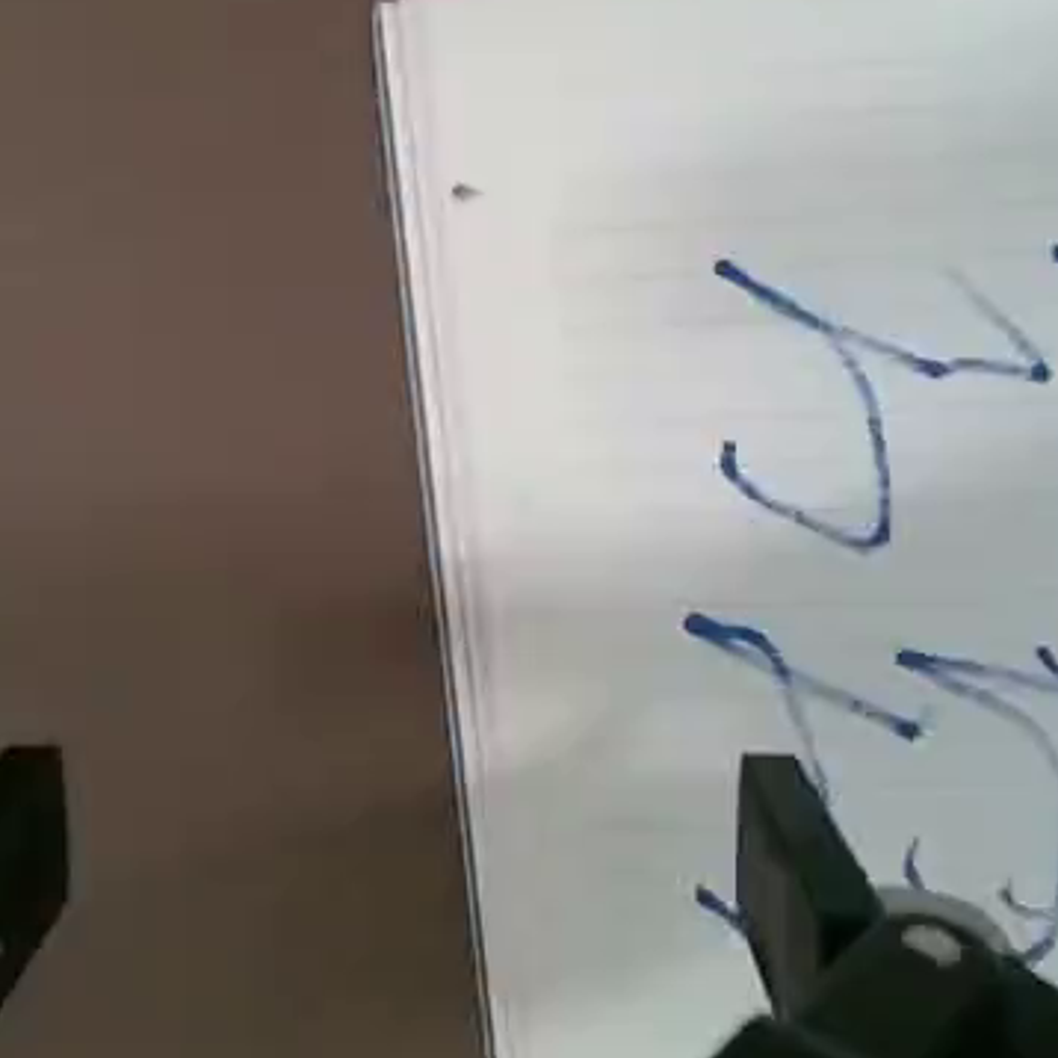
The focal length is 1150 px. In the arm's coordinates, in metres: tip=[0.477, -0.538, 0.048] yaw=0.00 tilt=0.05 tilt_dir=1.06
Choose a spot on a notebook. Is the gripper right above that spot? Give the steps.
Notebook: pixel (908, 320)
Spot straight below the gripper: (420, 660)
Error right in the picture ≈ 0.081 m
Error up in the picture ≈ 0.060 m
Picture right, in the arm's axes = (cos(yaw), sin(yaw)) = (cos(0.00), sin(0.00)) = (1.000, 0.000)
Picture up, in the arm's axes = (-sin(yaw), cos(yaw)) = (0.000, 1.000)
Move = error right × picture right + error up × picture up = 0.081 × (1.000, 0.000) + 0.060 × (0.000, 1.000) = (0.081, 0.060) m
New position = tip + move = (0.477, -0.538) + (0.081, 0.060) = (0.558, -0.478) m
Length of the move = √(0.081² + 0.060²) = 0.101 m
Lined up (within 0.02 m)? 0.101 ≥ 0.02, so no
